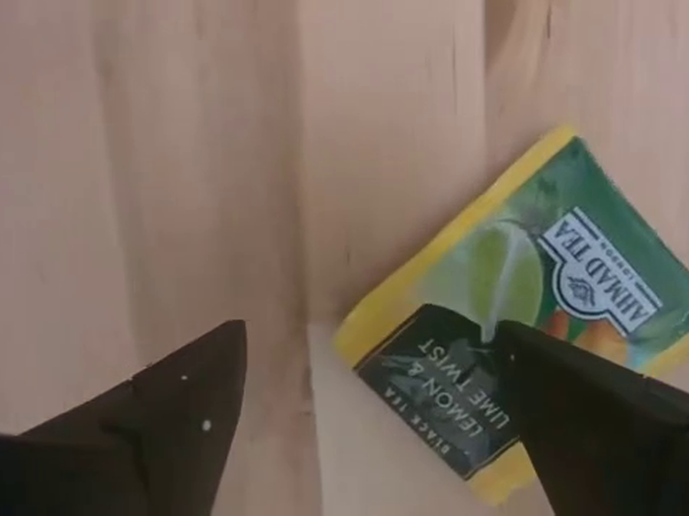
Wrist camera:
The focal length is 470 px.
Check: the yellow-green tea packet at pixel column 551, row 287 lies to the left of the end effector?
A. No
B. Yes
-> A
